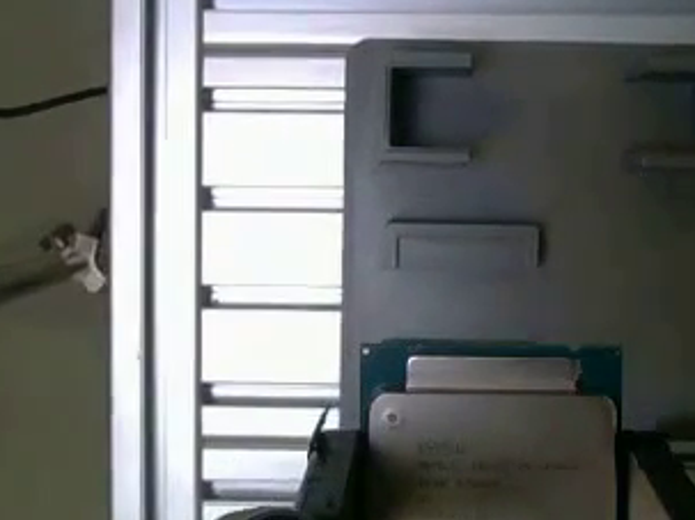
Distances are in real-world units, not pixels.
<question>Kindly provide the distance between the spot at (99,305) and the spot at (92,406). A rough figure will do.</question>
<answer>13 centimetres</answer>
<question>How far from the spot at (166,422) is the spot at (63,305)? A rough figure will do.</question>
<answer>90 centimetres</answer>
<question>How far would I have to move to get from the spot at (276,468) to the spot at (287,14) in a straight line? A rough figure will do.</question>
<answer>18 centimetres</answer>
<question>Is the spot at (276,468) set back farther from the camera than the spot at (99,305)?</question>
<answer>No</answer>
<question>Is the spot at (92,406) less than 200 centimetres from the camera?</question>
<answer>Yes</answer>
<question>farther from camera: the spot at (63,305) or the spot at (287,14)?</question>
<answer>The spot at (63,305)</answer>
